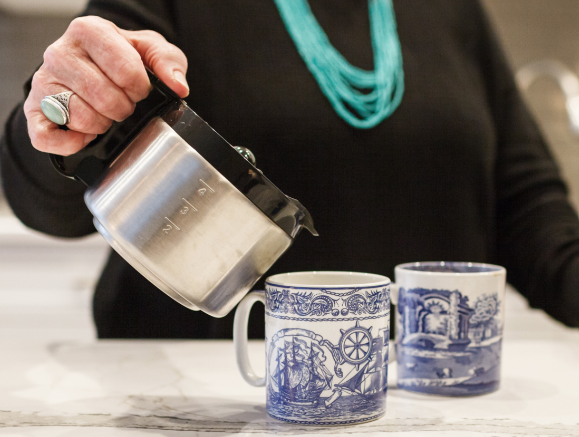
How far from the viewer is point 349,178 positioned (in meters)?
1.07

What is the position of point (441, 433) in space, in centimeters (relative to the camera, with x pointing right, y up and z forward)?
(11, -16, 57)

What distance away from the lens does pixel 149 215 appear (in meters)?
0.56

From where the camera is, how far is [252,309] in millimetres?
1027

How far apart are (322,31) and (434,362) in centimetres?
59

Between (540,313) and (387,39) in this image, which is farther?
(540,313)

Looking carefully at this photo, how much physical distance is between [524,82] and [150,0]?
1.53 metres

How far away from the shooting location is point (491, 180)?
116 cm

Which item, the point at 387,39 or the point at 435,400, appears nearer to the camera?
the point at 435,400

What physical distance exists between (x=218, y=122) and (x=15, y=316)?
0.99m

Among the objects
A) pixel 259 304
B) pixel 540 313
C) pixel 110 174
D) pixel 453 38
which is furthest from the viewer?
pixel 540 313

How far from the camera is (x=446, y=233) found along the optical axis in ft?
3.65

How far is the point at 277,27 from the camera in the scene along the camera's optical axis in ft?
3.56

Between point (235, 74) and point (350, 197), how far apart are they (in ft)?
0.75

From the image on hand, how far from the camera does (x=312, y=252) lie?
1.05 meters

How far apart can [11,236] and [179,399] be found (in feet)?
3.93

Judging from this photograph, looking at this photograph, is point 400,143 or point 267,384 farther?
point 400,143

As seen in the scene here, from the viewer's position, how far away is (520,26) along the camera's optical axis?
7.59ft

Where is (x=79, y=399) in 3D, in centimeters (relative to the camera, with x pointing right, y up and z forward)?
(-18, -16, 67)

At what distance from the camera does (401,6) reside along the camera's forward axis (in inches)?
46.8

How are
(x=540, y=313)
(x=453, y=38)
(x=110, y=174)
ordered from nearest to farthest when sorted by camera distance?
(x=110, y=174)
(x=453, y=38)
(x=540, y=313)

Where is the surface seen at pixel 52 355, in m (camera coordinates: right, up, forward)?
(-0.25, -0.15, 0.83)

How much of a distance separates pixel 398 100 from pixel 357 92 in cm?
6
